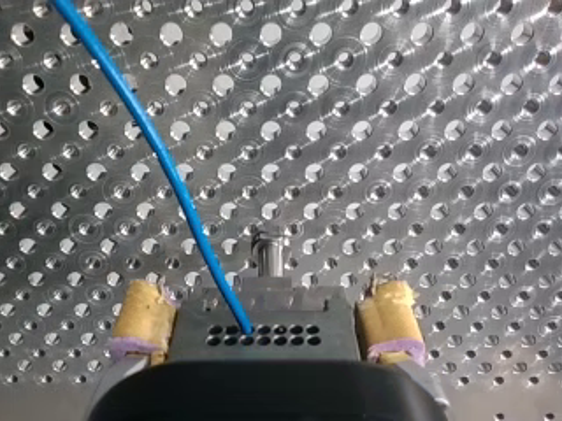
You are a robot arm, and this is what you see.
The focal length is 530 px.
The point at <55, 242> lies at roughly 260 mm from the camera.
The point at <62, 39> lies at roughly 216 mm from the camera.
The point at <413, 34> lies at roughly 219 mm from the camera.
The point at <18, 132> lies at roughly 233 mm from the camera.
The point at <441, 323> lies at roughly 294 mm from the camera.
